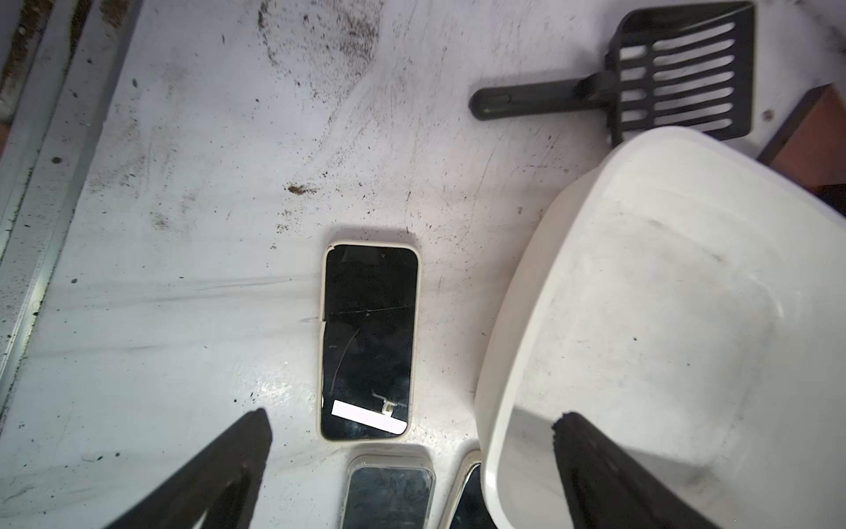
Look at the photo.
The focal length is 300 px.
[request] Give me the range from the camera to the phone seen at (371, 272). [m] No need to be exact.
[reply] Estimated at 0.23 meters.
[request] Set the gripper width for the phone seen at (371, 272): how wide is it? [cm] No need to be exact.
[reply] 7 centimeters
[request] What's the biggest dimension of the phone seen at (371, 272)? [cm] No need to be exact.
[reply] It measures roughly 15 centimeters.
